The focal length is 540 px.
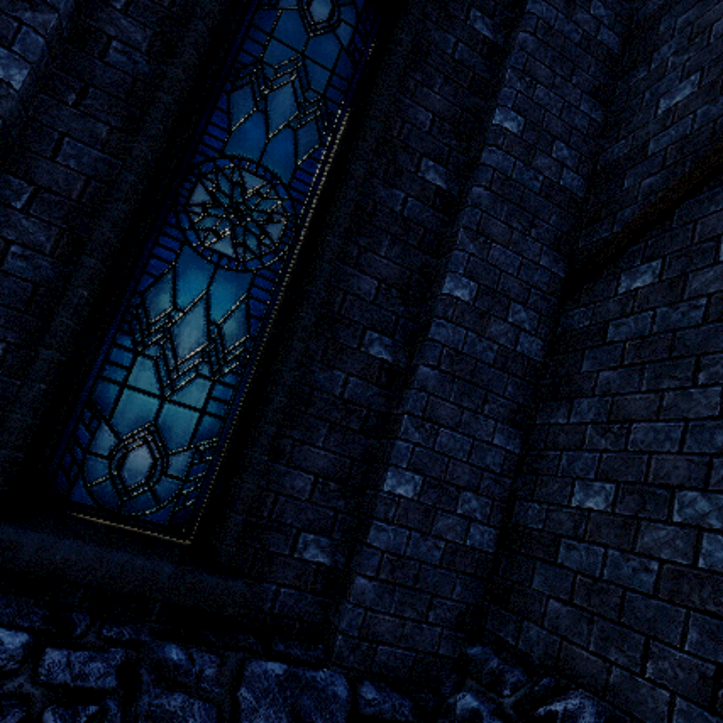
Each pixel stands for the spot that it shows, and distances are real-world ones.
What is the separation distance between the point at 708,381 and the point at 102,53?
165 inches

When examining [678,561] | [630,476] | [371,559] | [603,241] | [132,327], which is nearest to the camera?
[678,561]

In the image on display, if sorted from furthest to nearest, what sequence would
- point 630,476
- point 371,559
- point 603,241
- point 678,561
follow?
point 603,241, point 371,559, point 630,476, point 678,561

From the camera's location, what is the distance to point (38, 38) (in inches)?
129

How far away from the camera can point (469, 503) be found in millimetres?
3795

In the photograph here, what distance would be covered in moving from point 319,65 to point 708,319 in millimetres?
3480

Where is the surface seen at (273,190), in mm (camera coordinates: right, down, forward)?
(-659, -1290, 4226)

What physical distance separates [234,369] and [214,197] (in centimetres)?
127

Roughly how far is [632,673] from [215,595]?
2349mm

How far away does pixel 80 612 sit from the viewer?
3.16m

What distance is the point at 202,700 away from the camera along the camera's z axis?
296 cm

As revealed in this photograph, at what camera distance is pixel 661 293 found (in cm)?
346

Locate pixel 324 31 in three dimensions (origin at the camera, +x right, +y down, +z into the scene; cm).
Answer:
(-29, -267, 456)

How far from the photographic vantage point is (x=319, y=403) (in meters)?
3.82

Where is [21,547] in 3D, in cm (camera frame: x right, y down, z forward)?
(-183, 102, 296)

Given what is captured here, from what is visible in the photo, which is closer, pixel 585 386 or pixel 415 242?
pixel 585 386

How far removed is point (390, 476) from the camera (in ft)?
12.0

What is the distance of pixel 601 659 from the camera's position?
282 centimetres

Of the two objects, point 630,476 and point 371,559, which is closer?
point 630,476

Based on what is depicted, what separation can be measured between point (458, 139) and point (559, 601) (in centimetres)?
357

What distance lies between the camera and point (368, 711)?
3129mm

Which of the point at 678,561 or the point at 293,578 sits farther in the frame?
the point at 293,578

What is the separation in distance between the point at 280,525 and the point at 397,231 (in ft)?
7.66
